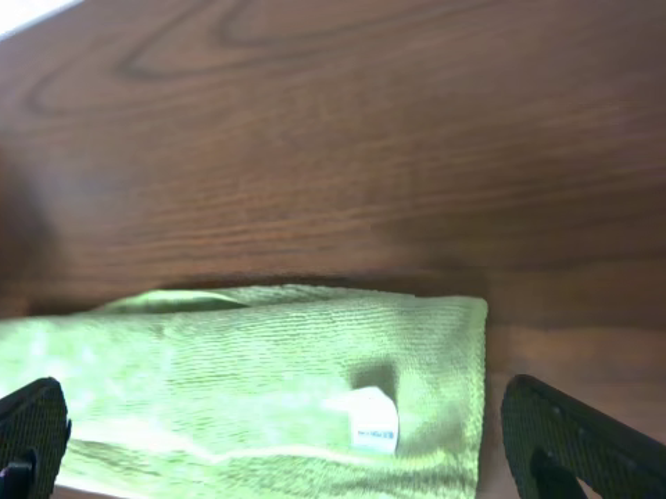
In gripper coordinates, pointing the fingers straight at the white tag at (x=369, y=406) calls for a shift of 3.7 cm right and 6.2 cm down.
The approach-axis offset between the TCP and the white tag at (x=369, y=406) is 6.6 cm.
